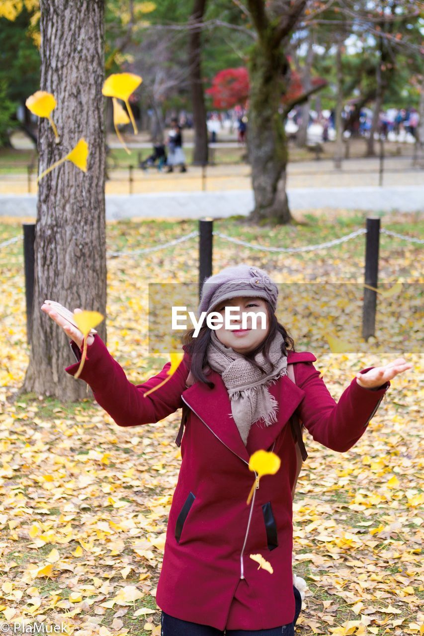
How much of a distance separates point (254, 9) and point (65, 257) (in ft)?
27.7

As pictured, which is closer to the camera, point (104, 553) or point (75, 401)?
point (104, 553)

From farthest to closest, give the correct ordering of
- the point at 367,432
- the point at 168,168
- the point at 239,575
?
1. the point at 168,168
2. the point at 367,432
3. the point at 239,575

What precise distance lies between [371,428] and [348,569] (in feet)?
6.41

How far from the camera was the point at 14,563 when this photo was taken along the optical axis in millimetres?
3863

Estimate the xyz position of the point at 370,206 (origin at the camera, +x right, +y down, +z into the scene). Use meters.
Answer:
(3.45, -2.42, 16.62)

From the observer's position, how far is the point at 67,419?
5.71m

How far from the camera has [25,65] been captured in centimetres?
2652

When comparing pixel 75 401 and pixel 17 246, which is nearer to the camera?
pixel 75 401

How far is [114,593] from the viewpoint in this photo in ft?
12.1

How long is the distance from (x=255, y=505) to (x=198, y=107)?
83.5 feet

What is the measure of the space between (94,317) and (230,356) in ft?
1.75

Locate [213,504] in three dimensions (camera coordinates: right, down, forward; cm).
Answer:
(1, 64, 264)

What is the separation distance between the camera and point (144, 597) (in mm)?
3646

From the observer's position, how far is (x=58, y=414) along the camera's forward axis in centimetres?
578

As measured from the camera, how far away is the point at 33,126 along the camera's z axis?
41.3 meters

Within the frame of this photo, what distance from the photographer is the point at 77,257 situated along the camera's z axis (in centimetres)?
570

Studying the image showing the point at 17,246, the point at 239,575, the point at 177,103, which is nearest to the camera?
the point at 239,575

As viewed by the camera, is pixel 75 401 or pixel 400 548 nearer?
pixel 400 548

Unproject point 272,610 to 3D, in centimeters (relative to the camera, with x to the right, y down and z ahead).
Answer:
(20, 99, 259)

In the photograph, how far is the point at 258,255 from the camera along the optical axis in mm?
11719

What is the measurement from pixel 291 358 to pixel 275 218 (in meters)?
11.2

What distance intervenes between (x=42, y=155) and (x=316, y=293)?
16.4 feet
